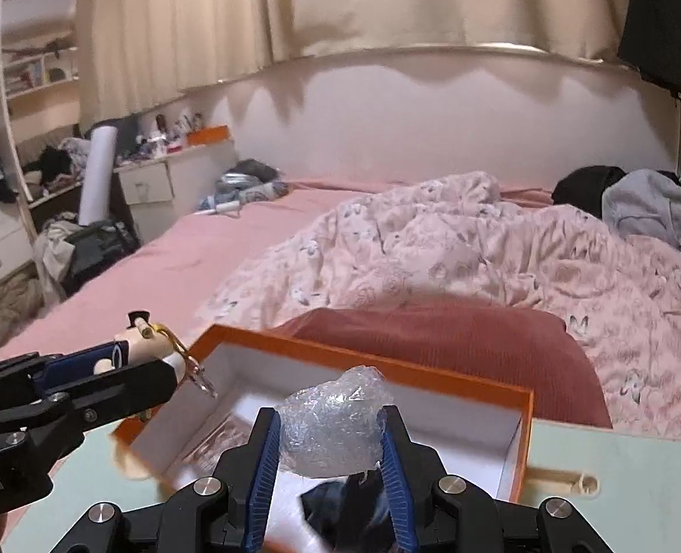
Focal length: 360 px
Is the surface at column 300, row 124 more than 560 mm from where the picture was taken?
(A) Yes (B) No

A

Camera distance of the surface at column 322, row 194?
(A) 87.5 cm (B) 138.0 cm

B

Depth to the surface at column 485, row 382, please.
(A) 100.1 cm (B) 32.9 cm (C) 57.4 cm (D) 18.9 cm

D

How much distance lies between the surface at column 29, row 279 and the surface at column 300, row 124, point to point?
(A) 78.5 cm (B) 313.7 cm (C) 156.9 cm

C

